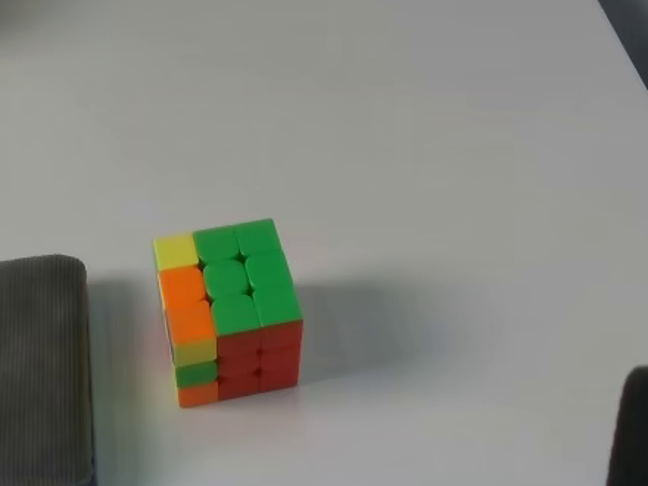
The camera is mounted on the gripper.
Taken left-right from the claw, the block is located 3.1 inches to the left.
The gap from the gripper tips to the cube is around 8.5 inches.
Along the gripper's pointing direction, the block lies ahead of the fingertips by 8.0 inches.
